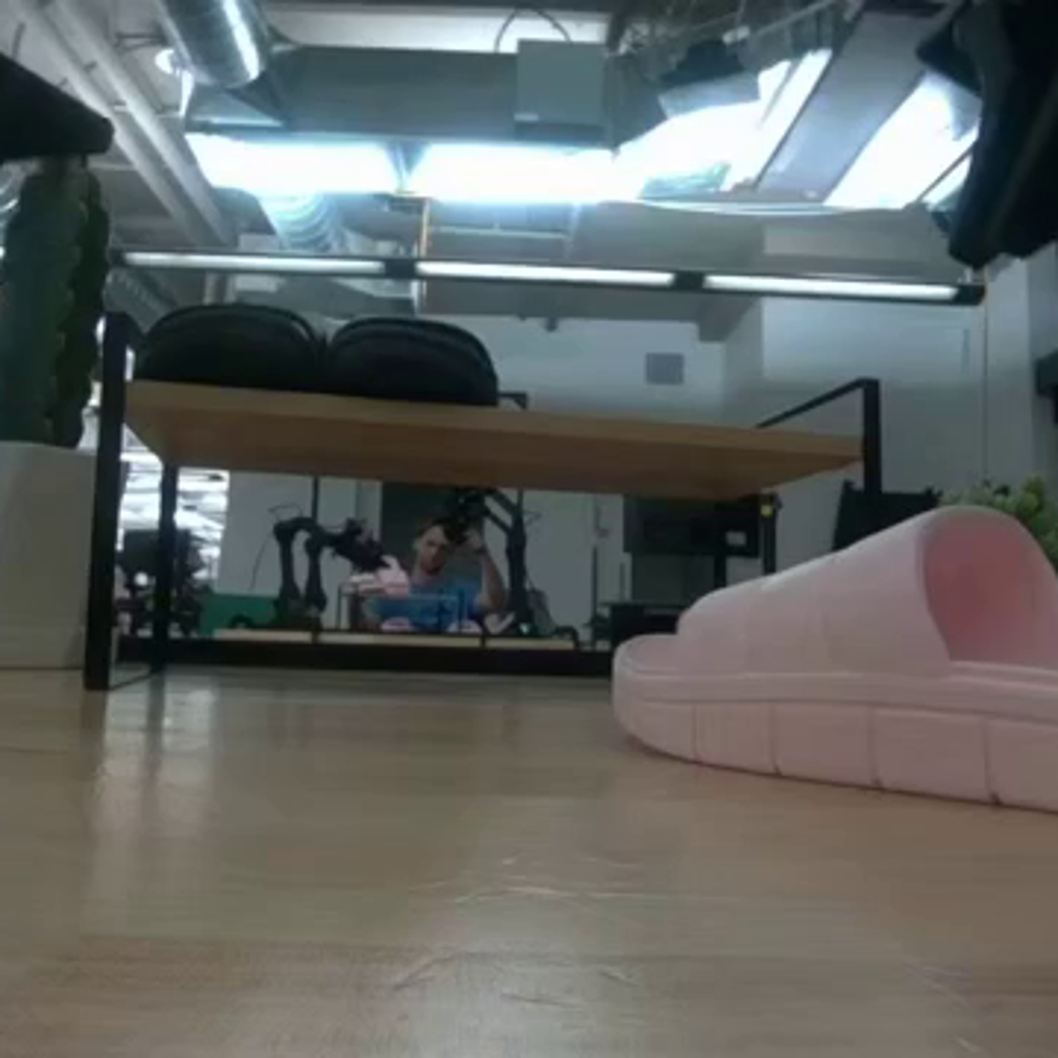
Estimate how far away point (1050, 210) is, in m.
0.245
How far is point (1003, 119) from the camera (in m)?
0.273
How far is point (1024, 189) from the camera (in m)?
0.245
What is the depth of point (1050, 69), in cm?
27.3
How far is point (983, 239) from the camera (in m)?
0.276
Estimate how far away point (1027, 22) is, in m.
0.273
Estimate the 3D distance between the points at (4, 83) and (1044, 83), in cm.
35.8
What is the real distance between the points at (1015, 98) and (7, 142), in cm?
35.4
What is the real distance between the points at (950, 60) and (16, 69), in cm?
34.4
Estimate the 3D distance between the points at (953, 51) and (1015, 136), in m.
0.085
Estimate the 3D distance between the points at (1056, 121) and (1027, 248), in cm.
3.0
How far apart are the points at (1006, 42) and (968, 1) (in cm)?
4.1
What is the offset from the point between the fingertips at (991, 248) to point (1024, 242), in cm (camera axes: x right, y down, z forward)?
0.0, 0.3, -1.6
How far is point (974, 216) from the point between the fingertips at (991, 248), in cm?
1.6
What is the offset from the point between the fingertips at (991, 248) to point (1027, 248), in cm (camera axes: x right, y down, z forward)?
0.1, 0.4, -1.5
